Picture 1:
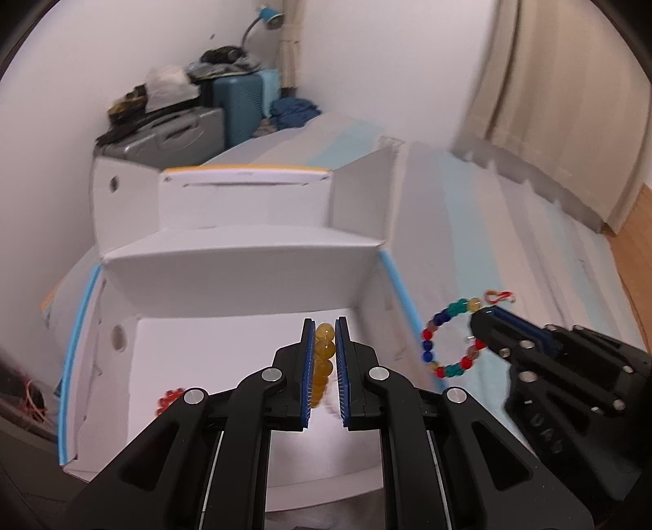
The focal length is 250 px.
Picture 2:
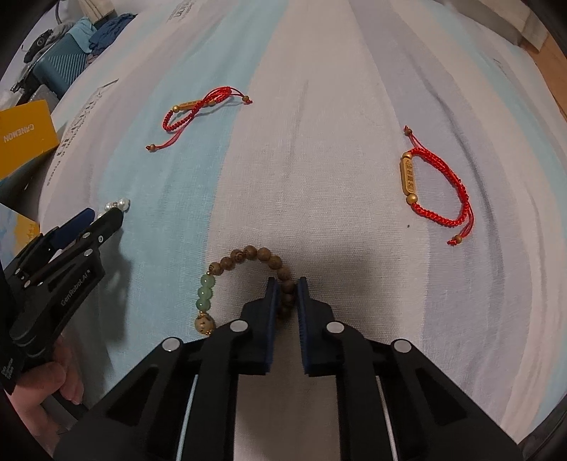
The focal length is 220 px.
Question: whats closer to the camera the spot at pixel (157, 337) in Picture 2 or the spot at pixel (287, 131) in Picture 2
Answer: spot at pixel (157, 337) in Picture 2

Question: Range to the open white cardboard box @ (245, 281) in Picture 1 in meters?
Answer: 0.280

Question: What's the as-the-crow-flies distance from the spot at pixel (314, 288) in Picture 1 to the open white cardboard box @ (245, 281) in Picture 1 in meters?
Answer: 0.087

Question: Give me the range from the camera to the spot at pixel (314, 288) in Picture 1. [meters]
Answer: 0.314

